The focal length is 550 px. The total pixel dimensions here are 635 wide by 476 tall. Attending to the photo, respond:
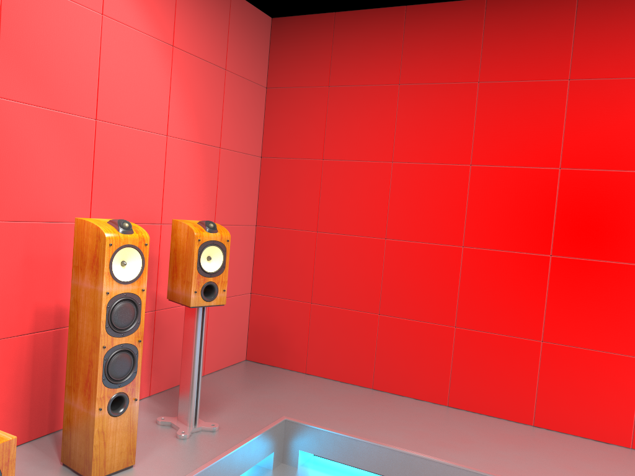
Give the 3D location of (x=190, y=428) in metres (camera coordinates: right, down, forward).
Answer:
(-0.63, 0.95, 2.73)

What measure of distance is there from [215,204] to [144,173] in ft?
2.17

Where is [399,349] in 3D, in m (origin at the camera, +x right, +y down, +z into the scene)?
(0.53, 0.72, 3.56)

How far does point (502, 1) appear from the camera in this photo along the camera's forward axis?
325cm

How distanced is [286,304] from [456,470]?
1704 mm

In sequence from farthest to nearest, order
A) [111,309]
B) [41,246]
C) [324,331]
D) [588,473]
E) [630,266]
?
[324,331] → [630,266] → [588,473] → [41,246] → [111,309]

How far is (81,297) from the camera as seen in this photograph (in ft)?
7.30

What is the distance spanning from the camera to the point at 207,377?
3.62 metres

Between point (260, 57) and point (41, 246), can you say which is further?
point (260, 57)

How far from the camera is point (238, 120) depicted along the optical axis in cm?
370

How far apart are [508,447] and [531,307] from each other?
2.63 ft

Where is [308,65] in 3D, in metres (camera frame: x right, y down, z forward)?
(-0.06, -1.20, 3.82)

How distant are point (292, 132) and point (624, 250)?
87.0 inches

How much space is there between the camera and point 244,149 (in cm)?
379

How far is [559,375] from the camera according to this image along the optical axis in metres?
3.14

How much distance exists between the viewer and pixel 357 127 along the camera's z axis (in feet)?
12.0

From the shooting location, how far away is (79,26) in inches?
99.2

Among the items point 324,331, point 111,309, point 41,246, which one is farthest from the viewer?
point 324,331

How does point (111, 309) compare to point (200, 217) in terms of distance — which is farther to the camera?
point (200, 217)

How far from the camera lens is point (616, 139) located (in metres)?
3.00

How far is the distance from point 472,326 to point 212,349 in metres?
1.70

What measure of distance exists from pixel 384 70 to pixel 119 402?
8.31 ft

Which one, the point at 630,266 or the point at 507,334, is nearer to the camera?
the point at 630,266
